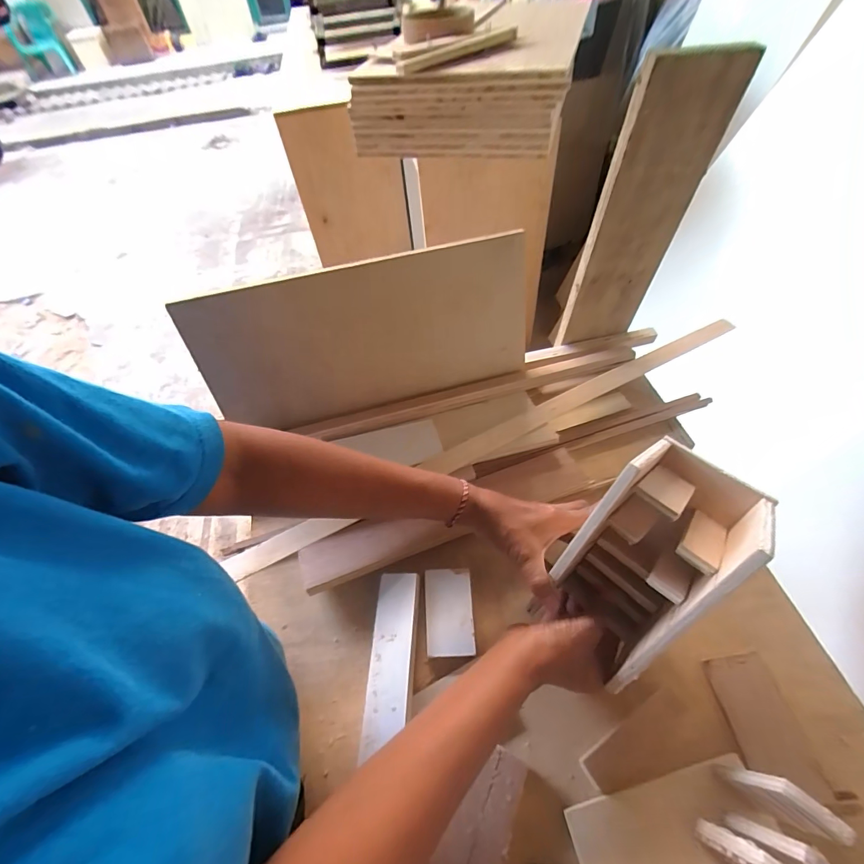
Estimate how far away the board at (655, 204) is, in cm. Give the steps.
Opposite edges: (711, 46), (562, 345)
Real size ≈ 37.5 cm
Apparent size = √((711 − 562)² + (345 − 46)²) = 334 px
Focal length ≈ 410 px
Depth = focal length × real size ÷ apparent size = 410 × 37.5 ÷ 334 = 46.0 cm
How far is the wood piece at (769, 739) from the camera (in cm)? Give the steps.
Opposite edges: (751, 653), (828, 806)
Real size ≈ 14.3 cm
Apparent size = √((828 − 751)² + (806 − 653)²) = 171 px
Depth = focal length × real size ÷ apparent size = 410 × 14.3 ÷ 171 = 34.3 cm
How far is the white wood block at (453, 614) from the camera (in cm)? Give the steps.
Opposite edges: (448, 569), (451, 658)
Real size ≈ 8.8 cm
Apparent size = √((451 − 448)² + (658 − 569)²) = 89 px
Depth = focal length × real size ÷ apparent size = 410 × 8.8 ÷ 89 = 40.5 cm
